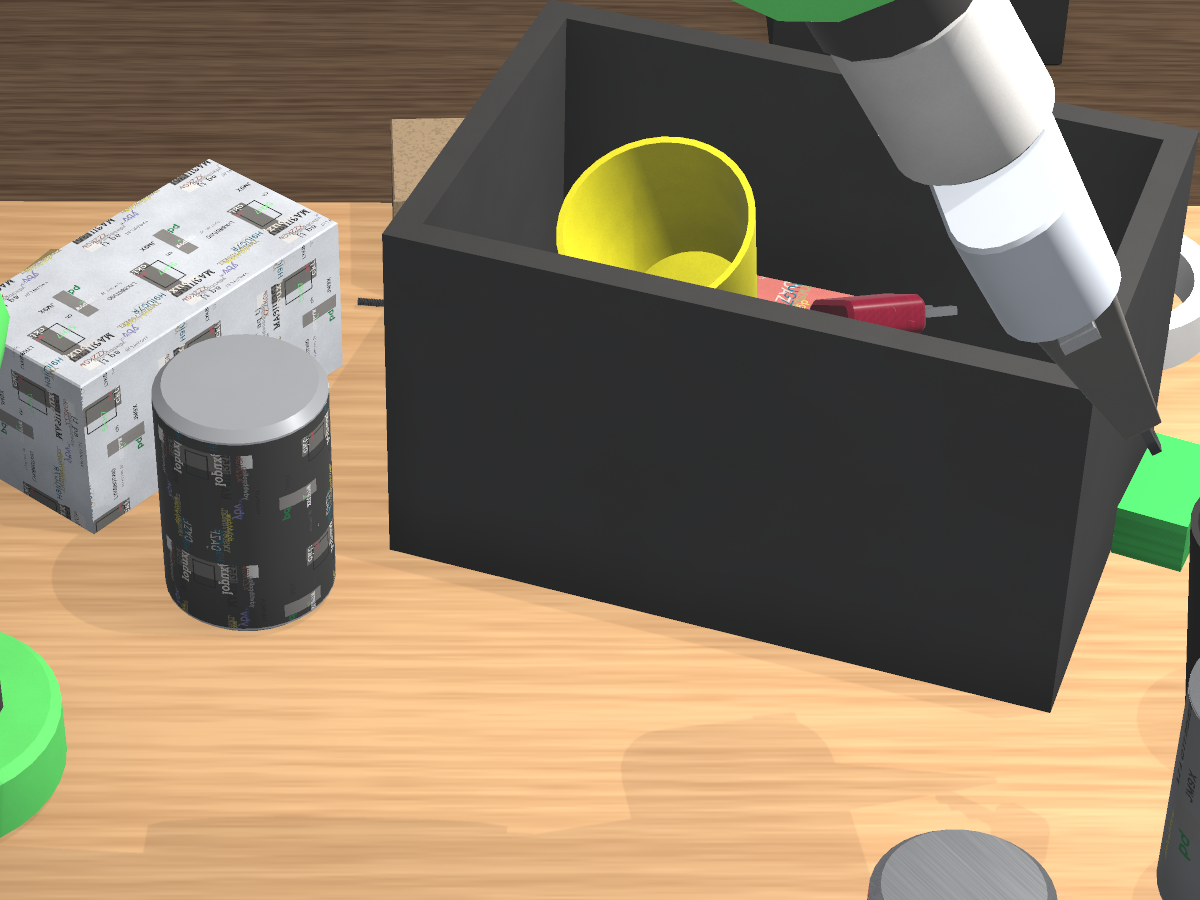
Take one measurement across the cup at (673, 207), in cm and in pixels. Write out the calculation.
Actual size ≈ 8.0 cm
Endpoints: (573, 185), (755, 225)
Size in the image = √((755 - 573)² + (225 - 185)²) = 186 px
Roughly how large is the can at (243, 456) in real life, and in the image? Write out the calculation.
Actual size ≈ 12.7 cm
Endpoints: (237, 334), (252, 630)
Size in the image = √((252 - 237)² + (630 - 334)²) = 296 px
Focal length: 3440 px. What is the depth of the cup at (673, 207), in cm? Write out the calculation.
Depth = focal length · actual size / size in the image = 3440 · 8.0 / 186 = 148.0 cm
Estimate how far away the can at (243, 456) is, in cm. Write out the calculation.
Depth = focal length · actual size / size in the image = 3440 · 12.7 / 296 = 147.6 cm
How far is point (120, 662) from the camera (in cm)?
146.0
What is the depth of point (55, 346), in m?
1.496
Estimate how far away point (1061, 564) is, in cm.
139.7
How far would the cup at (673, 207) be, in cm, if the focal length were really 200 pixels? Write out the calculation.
Depth = focal length · actual size / size in the image = 200 · 8.0 / 186 = 8.6 cm
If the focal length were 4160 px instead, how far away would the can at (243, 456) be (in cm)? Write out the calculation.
Depth = focal length · actual size / size in the image = 4160 · 12.7 / 296 = 178.5 cm
